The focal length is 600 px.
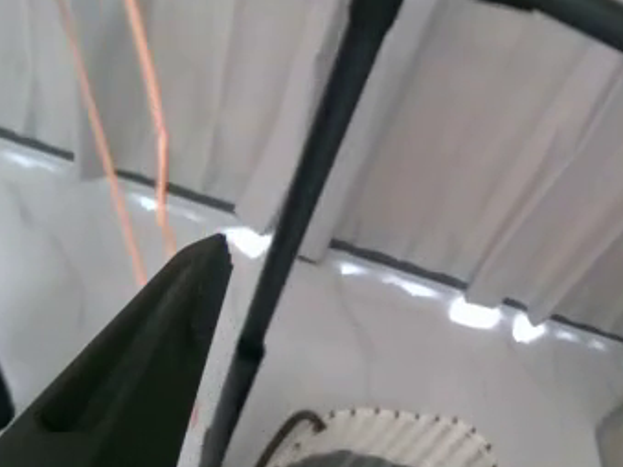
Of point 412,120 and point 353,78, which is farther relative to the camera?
point 412,120

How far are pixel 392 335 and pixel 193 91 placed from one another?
0.737 m

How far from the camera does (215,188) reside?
155.1 cm

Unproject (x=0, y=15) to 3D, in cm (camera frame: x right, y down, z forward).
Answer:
(-61.8, -44.0, 133.4)

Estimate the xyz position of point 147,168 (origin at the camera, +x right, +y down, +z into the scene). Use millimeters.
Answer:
(-386, -156, 1535)

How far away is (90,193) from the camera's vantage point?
150.3 cm

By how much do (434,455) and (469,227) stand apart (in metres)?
0.702

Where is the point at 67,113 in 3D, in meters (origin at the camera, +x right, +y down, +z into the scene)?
(-0.541, -0.270, 1.459)

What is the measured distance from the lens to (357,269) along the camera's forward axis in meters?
1.578

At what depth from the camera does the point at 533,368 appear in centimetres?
153.9

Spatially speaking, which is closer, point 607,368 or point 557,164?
point 557,164

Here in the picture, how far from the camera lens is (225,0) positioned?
121.3 centimetres

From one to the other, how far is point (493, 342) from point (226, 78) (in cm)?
94.4

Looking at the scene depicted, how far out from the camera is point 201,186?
1.558 metres

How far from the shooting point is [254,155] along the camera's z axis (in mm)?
1461

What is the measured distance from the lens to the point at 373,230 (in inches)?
60.46

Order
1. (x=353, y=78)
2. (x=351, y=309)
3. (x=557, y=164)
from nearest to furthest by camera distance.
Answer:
(x=353, y=78), (x=557, y=164), (x=351, y=309)

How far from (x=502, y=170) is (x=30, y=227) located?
105.2 centimetres

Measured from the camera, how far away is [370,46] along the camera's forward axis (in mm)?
308

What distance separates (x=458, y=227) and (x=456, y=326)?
278 mm

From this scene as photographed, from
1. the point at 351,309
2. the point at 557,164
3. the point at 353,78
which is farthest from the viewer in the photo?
the point at 351,309

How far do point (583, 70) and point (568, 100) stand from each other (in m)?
0.070
